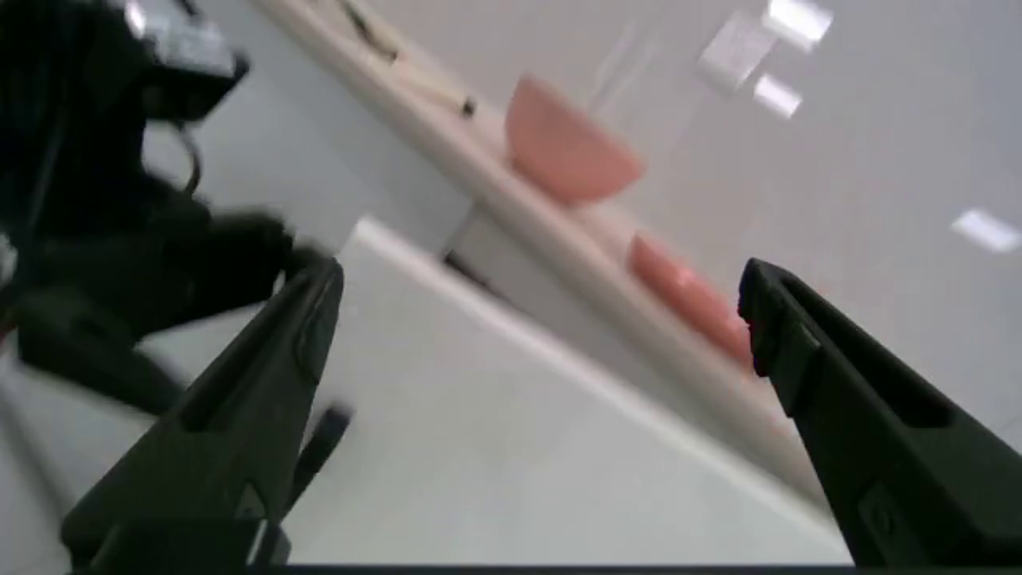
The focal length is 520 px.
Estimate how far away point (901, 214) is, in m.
0.788
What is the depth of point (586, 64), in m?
0.956
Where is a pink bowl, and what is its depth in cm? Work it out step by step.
Location: (569, 157)
Edges: (509, 108), (616, 192)
Size in pixels = sqrt((616 - 509)**2 + (192 - 108)**2) = 136 px
Physical size ~ 12.7 cm
Distance = focal length * physical size / size in pixels = 520 * 12.7 / 136 = 48.6 cm
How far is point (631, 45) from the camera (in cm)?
92.4
